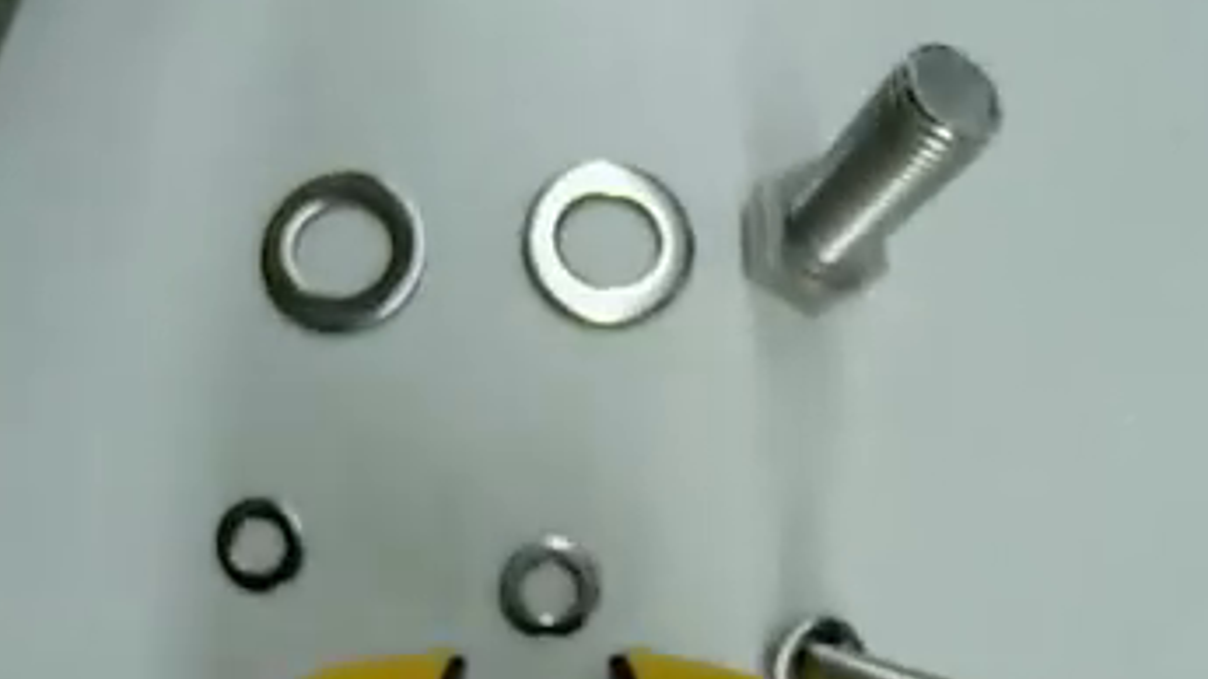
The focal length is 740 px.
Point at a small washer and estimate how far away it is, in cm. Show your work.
Location: (596, 180)
Edge pixels: (548, 186), (665, 302)
Size in the image = √((665 - 548)² + (302 - 186)²) = 165 px
True size ≈ 3.4 cm
Depth = focal length × true size / size in the image = 740 × 3.4 / 165 = 15.2 cm
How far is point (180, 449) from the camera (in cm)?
14.1
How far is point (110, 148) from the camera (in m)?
0.159
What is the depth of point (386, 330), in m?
0.147
